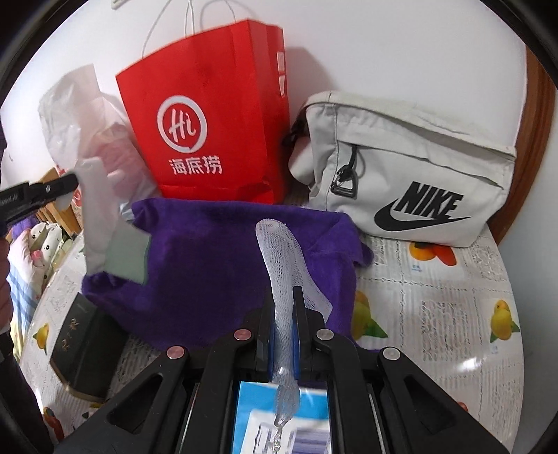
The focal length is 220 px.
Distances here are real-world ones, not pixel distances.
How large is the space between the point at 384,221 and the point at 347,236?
5.6 centimetres

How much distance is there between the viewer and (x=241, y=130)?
0.228 m

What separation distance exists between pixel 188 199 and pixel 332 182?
218mm

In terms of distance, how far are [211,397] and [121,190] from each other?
1.297ft

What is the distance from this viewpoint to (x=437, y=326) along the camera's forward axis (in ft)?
0.610

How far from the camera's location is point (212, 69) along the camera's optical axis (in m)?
0.173

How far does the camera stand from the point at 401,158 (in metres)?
0.202

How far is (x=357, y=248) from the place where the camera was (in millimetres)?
231

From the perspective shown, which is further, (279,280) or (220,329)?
(220,329)

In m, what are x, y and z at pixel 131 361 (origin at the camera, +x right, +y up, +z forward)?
(-0.185, -0.150, 0.178)

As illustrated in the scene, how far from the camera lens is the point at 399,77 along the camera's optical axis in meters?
0.227

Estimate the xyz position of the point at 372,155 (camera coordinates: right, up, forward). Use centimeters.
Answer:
(10.0, 9.2, 21.5)

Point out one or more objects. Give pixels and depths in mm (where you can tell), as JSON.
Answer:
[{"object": "white mesh sleeve", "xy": [279, 251]}, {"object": "blue box", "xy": [251, 412], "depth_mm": 109}, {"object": "dark box", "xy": [84, 349]}, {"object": "desk", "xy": [436, 297], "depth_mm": 210}, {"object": "grey Nike waist bag", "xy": [412, 175], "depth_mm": 205}]

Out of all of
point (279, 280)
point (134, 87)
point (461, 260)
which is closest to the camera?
point (279, 280)

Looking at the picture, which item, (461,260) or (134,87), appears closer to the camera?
(134,87)

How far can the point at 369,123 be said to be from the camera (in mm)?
200

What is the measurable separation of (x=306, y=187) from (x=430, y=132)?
223 millimetres

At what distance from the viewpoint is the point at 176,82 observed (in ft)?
0.612
